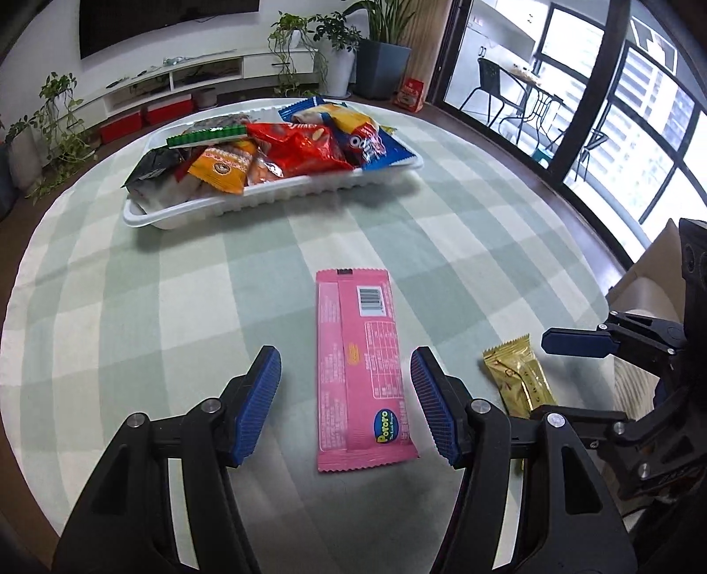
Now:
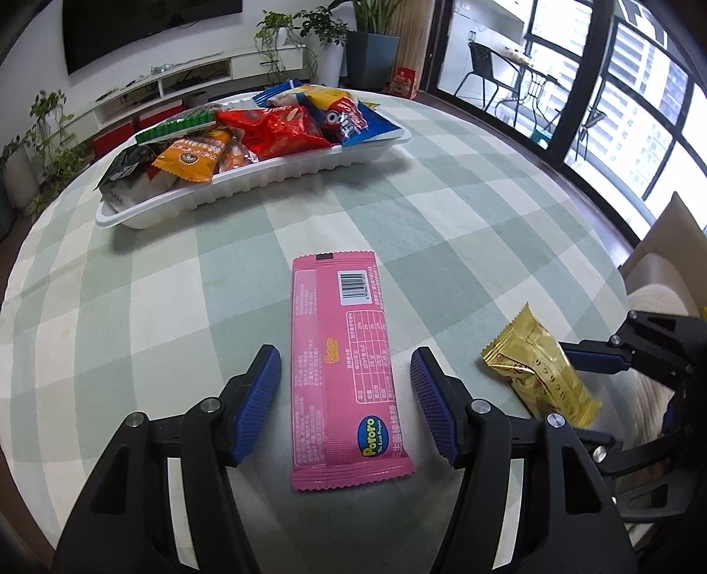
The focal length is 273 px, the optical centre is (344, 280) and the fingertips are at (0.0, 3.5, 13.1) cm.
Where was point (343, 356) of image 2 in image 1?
[362, 359]
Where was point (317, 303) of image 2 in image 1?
[339, 313]
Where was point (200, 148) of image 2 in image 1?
[231, 159]
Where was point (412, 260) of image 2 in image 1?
[419, 279]
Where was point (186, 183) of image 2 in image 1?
[217, 192]
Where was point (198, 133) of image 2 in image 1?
[228, 142]
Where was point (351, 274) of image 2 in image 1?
[369, 289]
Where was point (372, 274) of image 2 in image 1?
[386, 290]
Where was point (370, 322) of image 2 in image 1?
[384, 332]
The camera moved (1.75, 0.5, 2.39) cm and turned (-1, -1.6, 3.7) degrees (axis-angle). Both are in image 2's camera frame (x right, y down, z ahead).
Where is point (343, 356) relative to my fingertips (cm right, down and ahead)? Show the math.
Same point in image 1: (362, 359)
Lens distortion: small
Without the rotation = (362, 359) rotated by (1, 1.6, -3.7) degrees = (374, 352)
Disparity in x = 374 - 343 = 31 px
Pixels from centre = 374 - 344 = 30 px
Depth = (focal length * move right - pixels from centre * move ahead) / disparity = (273 * 1.75 - 30 * 2.39) / 31 = (477.75 - 71.7) / 31 = 406.05 / 31 = 13.1 cm
Right of the camera = (x - centre x) * depth / focal length = (343 - 344) * 13.1 / 273 = 0.0 cm
Down from the camera = (y - centre y) * depth / focal length = (356 - 280) * 13.1 / 273 = 3.6 cm
From the fingertips = (right, down, depth) - fingertips = (0.0, 3.6, 13.1) - (0.0, 3.5, 13.1) = (0.0, 0.1, 0.0) cm
Between the fingers? yes
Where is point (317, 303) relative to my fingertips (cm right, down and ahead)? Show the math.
Same point in image 1: (339, 313)
Lens distortion: small
Without the rotation = (339, 313) rotated by (1, 1.6, -3.7) degrees = (349, 308)
Disparity in x = 349 - 317 = 32 px
Pixels from centre = 349 - 344 = 5 px
Depth = (focal length * move right - pixels from centre * move ahead) / disparity = (273 * 1.75 - 5 * 2.39) / 32 = (477.75 - 11.95) / 32 = 465.8 / 32 = 14.6 cm
Right of the camera = (x - centre x) * depth / focal length = (317 - 344) * 14.6 / 273 = -1.4 cm
Down from the camera = (y - centre y) * depth / focal length = (303 - 280) * 14.6 / 273 = 1.2 cm
From the fingertips = (right, down, depth) - fingertips = (-1.4, 1.2, 14.6) - (0.0, 3.5, 13.1) = (-1.4, -2.3, 1.5) cm
Between the fingers? no
